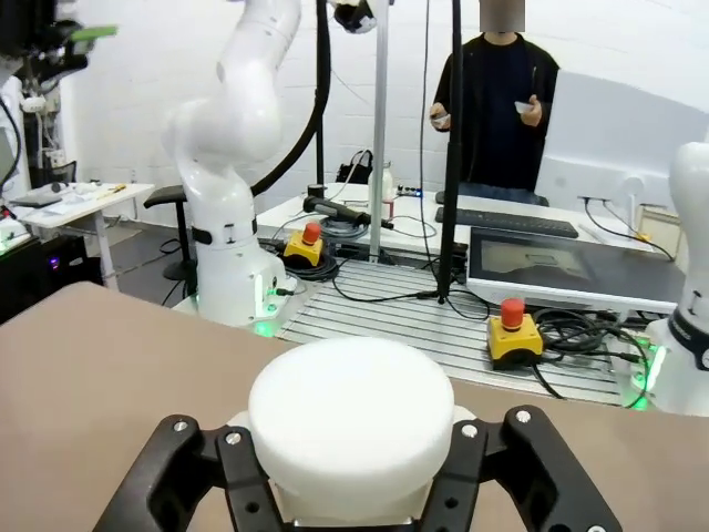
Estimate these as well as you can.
The spot at pixel (410, 59) is further than the spot at pixel (593, 365) by how much, in inches? -> 63.7 inches
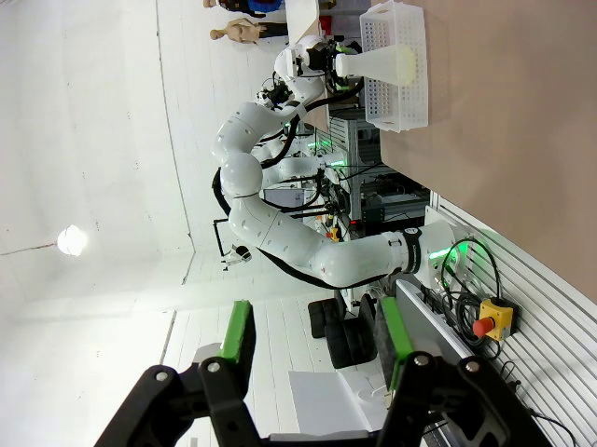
The spot at pixel (70, 265) is further than the spot at pixel (137, 59) by how much, in inches? -> 30.1 inches
